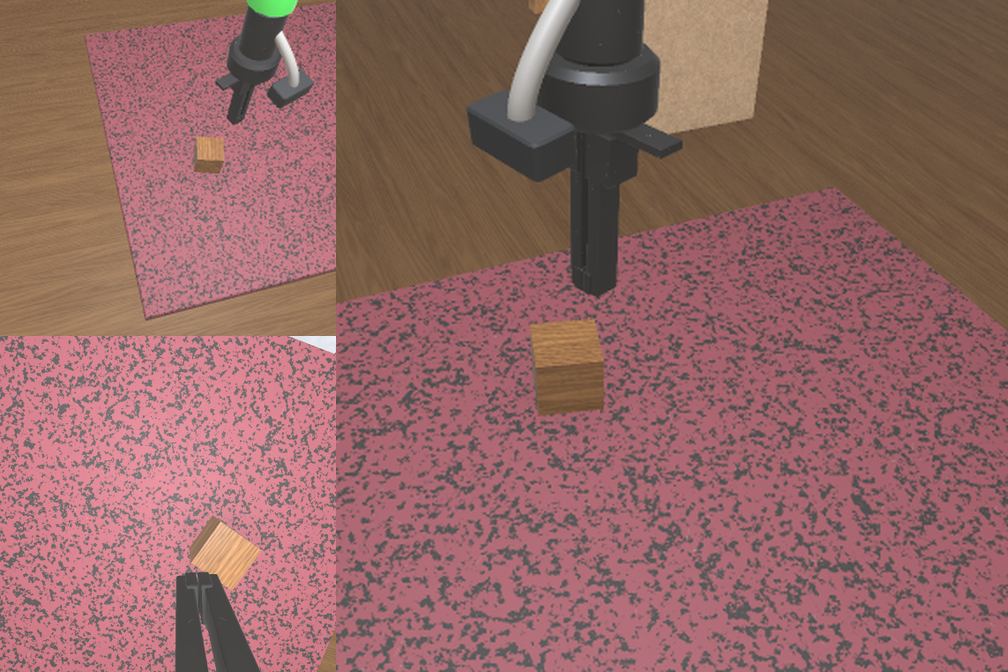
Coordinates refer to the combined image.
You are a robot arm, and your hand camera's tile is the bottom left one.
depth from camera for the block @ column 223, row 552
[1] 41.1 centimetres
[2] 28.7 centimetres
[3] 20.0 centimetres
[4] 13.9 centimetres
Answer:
3
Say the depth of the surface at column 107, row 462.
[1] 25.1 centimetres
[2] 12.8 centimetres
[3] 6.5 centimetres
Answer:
1
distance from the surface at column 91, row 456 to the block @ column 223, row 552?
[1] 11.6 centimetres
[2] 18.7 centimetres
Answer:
2
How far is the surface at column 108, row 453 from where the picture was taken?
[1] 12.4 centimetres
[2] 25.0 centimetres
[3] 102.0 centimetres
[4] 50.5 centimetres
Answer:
2
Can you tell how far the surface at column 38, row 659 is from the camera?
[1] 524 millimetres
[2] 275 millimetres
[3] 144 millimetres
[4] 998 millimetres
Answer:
2
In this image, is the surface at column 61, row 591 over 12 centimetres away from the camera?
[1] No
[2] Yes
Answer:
2
